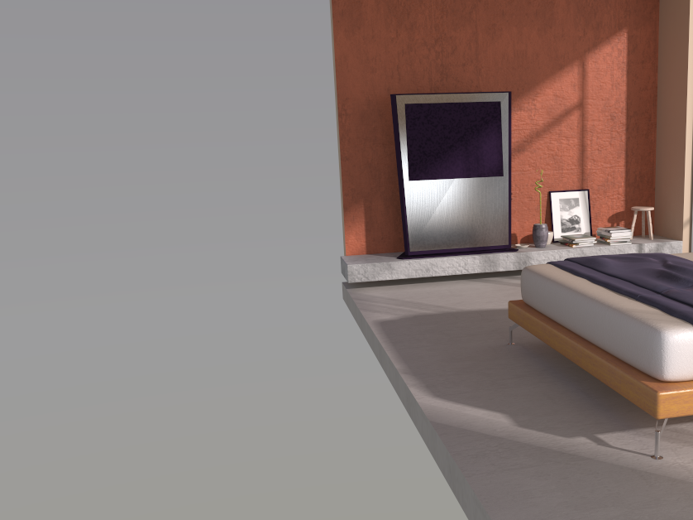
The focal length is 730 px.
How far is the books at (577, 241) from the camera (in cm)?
770.9
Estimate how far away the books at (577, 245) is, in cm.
772.0
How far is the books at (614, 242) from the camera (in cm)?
778.1
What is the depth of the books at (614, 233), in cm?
776.2
